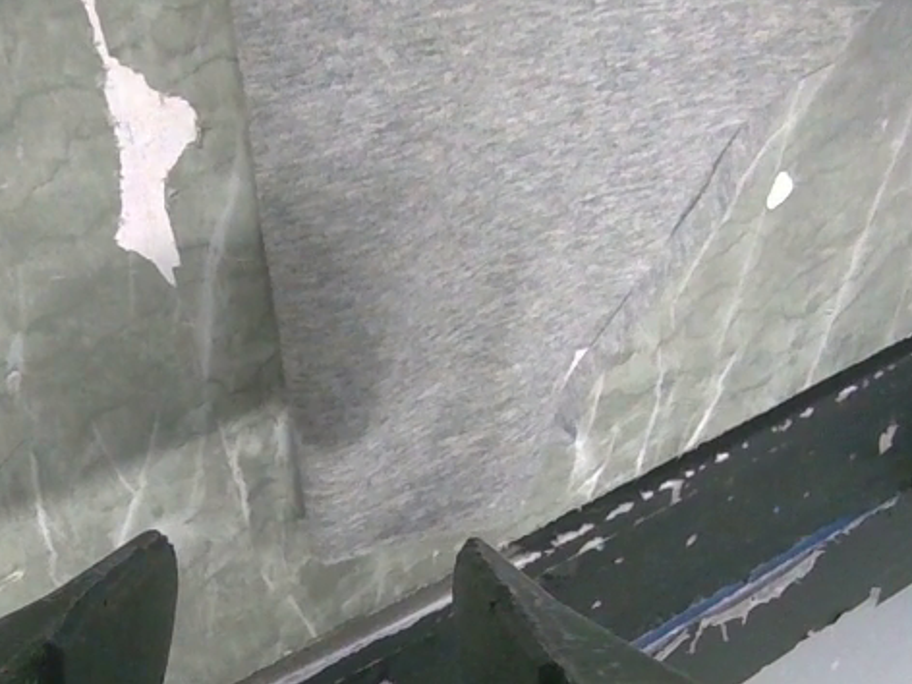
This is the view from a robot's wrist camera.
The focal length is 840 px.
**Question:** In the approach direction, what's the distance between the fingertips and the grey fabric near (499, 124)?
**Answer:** approx. 8.8 centimeters

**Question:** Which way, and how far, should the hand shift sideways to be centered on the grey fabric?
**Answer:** right by 3.9 centimeters

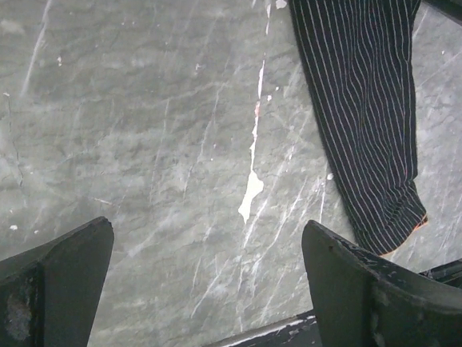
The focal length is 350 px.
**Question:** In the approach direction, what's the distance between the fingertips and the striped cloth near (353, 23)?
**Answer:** approx. 17.8 centimeters

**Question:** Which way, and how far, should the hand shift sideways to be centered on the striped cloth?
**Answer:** right by 10.6 centimeters

